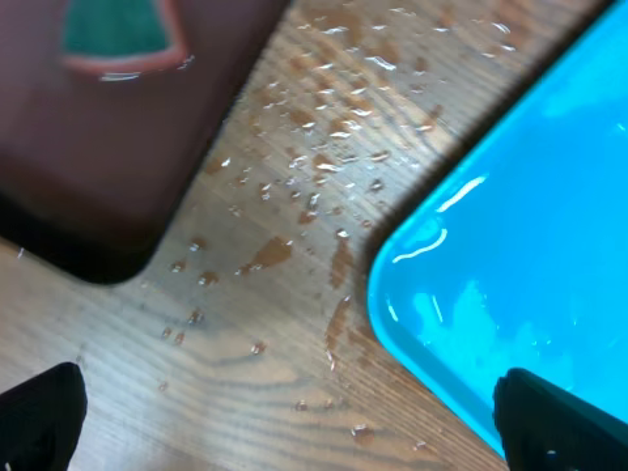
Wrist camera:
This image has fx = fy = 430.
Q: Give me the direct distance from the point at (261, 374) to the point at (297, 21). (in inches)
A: 8 inches.
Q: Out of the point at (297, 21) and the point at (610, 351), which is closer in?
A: The point at (297, 21).
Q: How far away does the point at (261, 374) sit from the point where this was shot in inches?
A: 10 inches.
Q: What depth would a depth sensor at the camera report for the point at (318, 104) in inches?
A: 9 inches.
